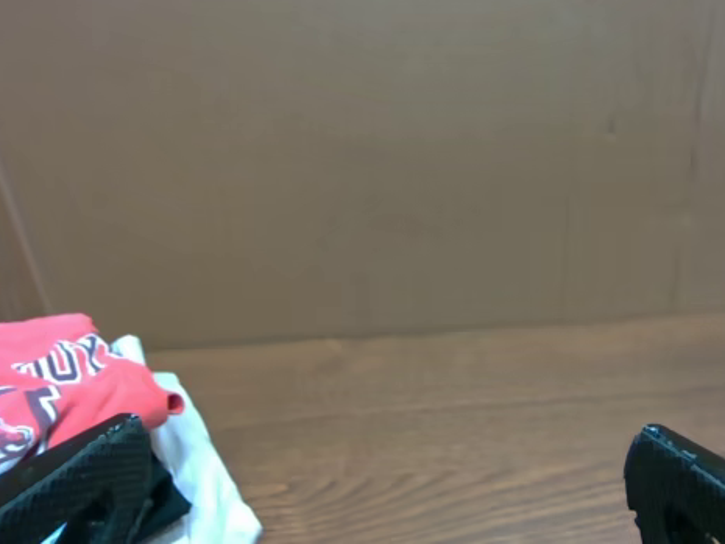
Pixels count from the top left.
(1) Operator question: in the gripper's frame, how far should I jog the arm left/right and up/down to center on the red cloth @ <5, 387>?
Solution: left: 23.6 cm, down: 13.0 cm
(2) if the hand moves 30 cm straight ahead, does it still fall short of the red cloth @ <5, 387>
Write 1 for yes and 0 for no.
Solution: 0
